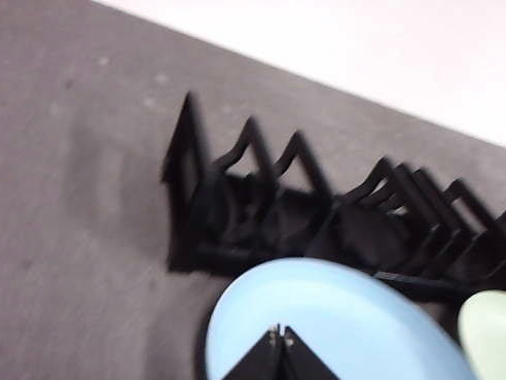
Query: The blue plate located at (355,340): how far in front of the fingers, along the direction the hand points in inches? Round it.
Result: 7 inches
Query: The blue plate located at (355,340), left of the hand or right of it?
Result: right
Query: Which side would I find the rack located at (375,220) on relative to my fingers, left or right?
Result: right
Query: How far in the gripper's pointing direction does the rack located at (375,220) lie beyond the fingertips in inches? Round it.
Result: 12 inches
